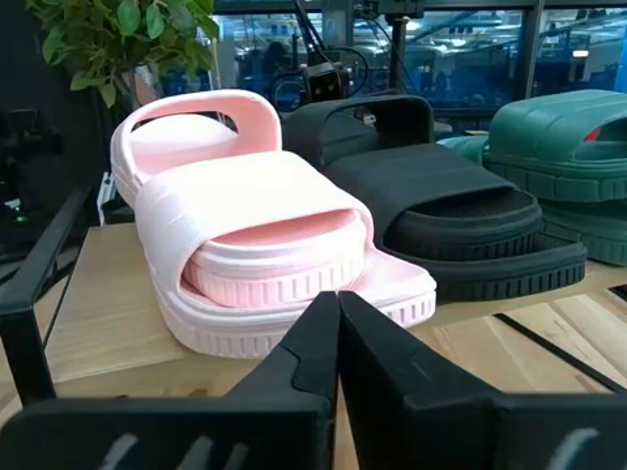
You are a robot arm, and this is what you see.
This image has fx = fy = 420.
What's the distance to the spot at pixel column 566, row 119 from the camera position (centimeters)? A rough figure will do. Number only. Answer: 27
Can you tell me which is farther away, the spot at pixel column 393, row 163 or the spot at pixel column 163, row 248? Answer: spot at pixel column 393, row 163
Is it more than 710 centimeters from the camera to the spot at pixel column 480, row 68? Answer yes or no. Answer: no
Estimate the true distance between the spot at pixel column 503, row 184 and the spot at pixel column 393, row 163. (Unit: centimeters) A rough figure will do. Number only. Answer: 6
